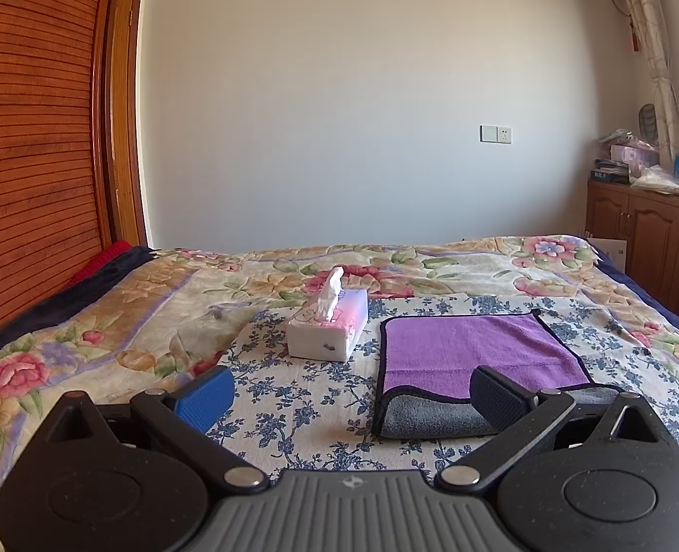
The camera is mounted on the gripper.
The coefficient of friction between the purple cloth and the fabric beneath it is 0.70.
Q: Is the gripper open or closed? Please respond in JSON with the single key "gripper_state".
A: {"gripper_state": "open"}
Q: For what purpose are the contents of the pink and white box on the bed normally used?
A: Wiping the hands or face
Q: how far away is the spot at pixel column 147, row 186 from the camera in this shot
A: 1.81 meters
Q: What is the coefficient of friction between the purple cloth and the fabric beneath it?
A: 0.70
Q: The purple towel at column 474, row 352 and the floral bed cover at column 105, row 337: which is further from the camera?
A: the floral bed cover
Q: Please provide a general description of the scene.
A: The scene shows a bedroom with a bed covered in floral fabric, on which a tissue box and a purple cloth with a folded grey edge have been placed. A plain pale wall stands behind the bed, with slatted wood on the left and a wooden cabinet holding assorted items on the right. The two jaws of a gripper are visible in the foreground.
Q: Guess how far the spot at pixel column 224, row 186 is from the lens.
A: 1.79 meters
